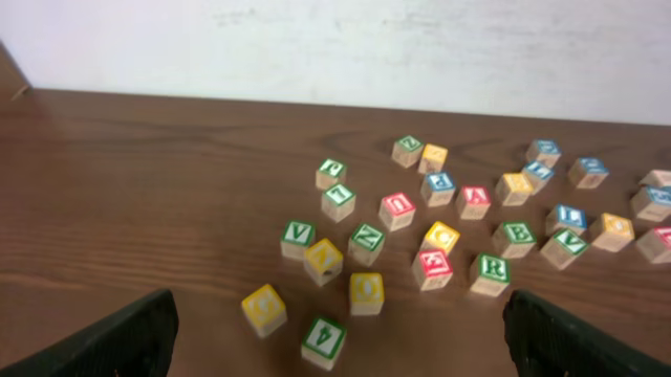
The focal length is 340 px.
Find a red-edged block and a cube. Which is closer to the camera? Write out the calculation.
Red-edged block: pixel (396, 207), depth ≈ 39.5 cm
Cube: pixel (322, 260), depth ≈ 34.4 cm
Compare the depths: 34.4 < 39.5
Closer to the camera: cube
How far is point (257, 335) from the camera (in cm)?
32.0
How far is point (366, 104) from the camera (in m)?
0.586
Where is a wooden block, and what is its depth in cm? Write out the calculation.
Pixel: (264, 308)
Endpoints: (252, 293), (276, 327)
Apparent span = √((276 − 252)² + (327 − 293)²) = 42 px
True span ≈ 3.9 cm
Distance from the camera = focal length × true span / apparent span = 340 × 3.9 / 42 = 31.6 cm
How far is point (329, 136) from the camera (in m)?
0.525
